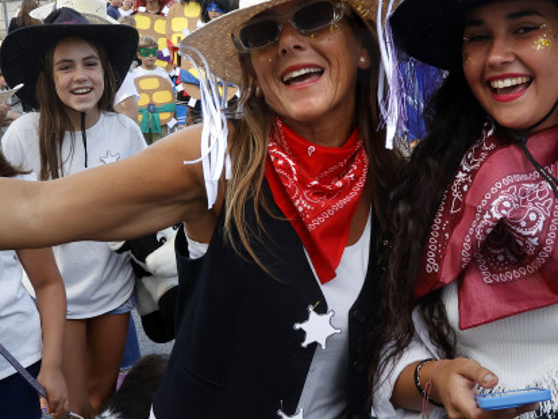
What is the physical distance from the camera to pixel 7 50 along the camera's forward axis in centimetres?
352

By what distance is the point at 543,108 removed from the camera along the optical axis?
5.39ft

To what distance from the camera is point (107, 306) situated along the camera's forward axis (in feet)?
11.1

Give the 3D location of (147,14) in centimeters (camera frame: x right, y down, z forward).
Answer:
(-115, -172, 748)

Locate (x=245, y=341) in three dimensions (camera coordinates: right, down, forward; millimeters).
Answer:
(-70, 279, 1820)

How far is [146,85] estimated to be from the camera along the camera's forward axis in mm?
6761

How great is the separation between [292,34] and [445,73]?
37 centimetres

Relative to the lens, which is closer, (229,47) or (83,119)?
(229,47)

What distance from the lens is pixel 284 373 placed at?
5.96 feet

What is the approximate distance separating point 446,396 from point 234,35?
0.93m

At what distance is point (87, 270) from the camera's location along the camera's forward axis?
334cm

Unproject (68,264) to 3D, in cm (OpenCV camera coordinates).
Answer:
(-81, 21, 332)

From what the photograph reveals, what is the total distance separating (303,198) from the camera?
5.98 ft

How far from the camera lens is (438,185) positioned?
1.77 metres

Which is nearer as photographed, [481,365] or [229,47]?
[481,365]

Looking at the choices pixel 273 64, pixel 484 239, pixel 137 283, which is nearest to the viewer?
pixel 484 239

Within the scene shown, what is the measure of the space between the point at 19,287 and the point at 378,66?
5.39 ft

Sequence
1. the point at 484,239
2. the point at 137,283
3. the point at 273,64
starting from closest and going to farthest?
1. the point at 484,239
2. the point at 273,64
3. the point at 137,283

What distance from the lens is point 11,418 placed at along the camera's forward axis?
289cm

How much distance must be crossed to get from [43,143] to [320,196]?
78.1 inches

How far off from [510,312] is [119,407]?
1560 mm

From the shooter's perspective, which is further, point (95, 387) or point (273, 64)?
point (95, 387)

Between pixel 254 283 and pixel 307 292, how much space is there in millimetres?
113
